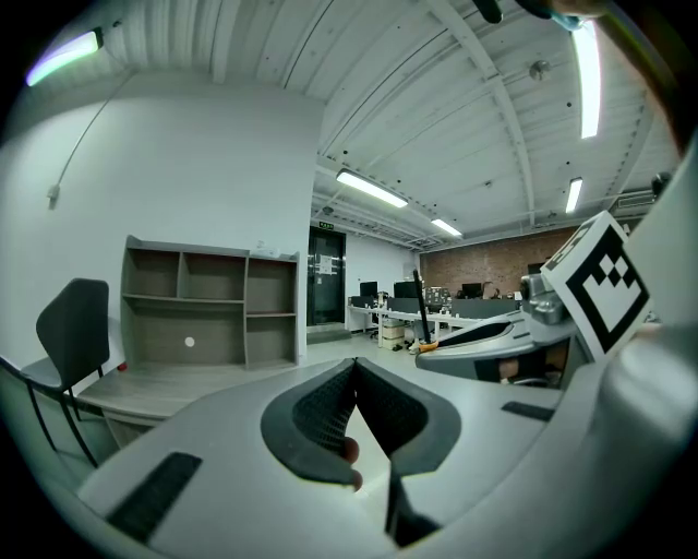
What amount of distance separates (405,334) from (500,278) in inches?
116.40

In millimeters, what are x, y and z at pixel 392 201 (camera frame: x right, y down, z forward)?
(606, -1108, 2229)

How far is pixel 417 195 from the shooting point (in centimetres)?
270.5

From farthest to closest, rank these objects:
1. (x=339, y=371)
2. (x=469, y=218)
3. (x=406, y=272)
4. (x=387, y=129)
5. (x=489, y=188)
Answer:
(x=406, y=272) → (x=469, y=218) → (x=489, y=188) → (x=387, y=129) → (x=339, y=371)

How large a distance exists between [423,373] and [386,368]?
0.070ft

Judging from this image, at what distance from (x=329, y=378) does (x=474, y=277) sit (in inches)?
204.21

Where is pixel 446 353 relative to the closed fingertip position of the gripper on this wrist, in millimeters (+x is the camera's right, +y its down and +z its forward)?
(72, 9, 9)

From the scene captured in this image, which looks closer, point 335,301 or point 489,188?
point 489,188

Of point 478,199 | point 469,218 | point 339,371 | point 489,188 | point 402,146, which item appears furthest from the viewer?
point 469,218

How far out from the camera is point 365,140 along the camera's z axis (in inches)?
63.04

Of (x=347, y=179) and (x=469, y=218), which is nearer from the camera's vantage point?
(x=347, y=179)

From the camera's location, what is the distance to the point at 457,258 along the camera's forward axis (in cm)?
435.6

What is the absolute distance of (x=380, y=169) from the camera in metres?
2.11

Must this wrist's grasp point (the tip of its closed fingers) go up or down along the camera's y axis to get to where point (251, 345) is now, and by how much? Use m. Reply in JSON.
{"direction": "down", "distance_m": 0.310}

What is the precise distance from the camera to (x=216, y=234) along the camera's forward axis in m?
0.71

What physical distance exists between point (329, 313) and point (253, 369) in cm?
321.4

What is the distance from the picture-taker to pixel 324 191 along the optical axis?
260.0cm

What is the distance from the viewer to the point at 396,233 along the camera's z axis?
171.69 inches

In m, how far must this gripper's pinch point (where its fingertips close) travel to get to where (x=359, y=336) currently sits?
3.95

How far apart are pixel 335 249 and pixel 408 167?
2.52m

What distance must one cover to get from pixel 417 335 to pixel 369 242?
8.957 ft

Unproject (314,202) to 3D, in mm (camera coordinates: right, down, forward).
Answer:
(-625, -1332, 2735)

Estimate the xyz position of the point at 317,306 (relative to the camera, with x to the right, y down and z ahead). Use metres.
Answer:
(-0.742, 0.652, 3.735)

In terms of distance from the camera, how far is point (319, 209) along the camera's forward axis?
3001 millimetres

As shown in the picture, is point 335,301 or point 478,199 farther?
point 335,301

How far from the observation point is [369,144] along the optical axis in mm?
1664

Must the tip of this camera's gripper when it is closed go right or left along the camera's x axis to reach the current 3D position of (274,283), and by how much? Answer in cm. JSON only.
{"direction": "left", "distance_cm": 43.1}
